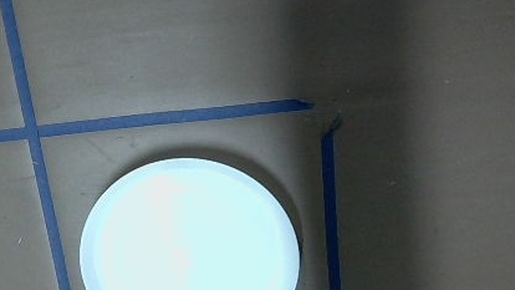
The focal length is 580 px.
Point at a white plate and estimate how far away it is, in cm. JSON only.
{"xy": [188, 247], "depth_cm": 48.7}
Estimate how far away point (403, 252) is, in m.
0.484
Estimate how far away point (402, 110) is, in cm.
44.9
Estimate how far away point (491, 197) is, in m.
0.466
